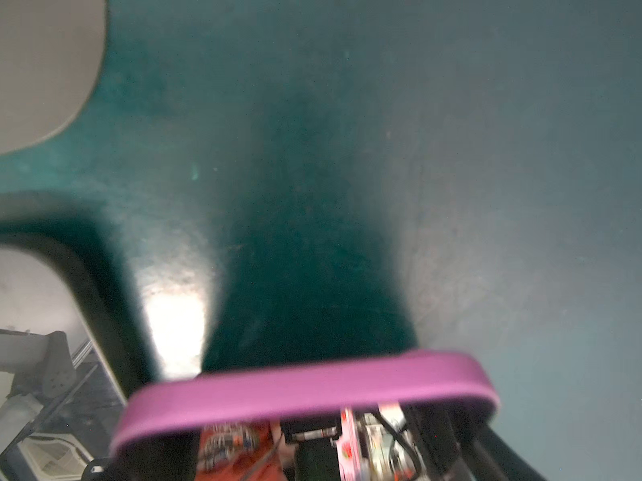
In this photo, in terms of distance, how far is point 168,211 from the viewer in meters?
0.074

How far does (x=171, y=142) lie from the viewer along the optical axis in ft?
0.222

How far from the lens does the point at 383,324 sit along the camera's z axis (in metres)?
0.096

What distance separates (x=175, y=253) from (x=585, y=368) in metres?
0.160

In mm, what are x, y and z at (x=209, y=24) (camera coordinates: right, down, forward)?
(-25, -46, 59)

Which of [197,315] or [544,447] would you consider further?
[544,447]

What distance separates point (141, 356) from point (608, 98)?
15.7cm

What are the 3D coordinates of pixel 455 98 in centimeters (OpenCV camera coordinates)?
(3.4, -3.4, 7.0)

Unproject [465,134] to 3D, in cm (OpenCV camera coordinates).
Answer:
(3.9, -2.7, 7.4)

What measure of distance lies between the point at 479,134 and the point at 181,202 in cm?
8.3

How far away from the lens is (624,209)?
0.283 feet

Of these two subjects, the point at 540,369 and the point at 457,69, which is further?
the point at 540,369

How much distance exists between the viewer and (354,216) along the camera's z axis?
0.080m

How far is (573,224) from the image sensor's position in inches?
3.43

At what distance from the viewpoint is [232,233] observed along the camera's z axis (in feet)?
0.258

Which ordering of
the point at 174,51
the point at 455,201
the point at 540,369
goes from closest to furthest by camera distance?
the point at 174,51
the point at 455,201
the point at 540,369

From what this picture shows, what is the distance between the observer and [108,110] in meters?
0.064

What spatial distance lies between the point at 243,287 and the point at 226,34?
6.4 centimetres

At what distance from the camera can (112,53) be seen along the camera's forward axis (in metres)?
0.060

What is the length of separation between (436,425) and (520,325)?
5.2 cm

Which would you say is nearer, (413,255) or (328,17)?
(328,17)

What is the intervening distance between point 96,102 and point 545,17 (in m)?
0.109

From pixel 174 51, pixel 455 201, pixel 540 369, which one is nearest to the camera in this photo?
pixel 174 51
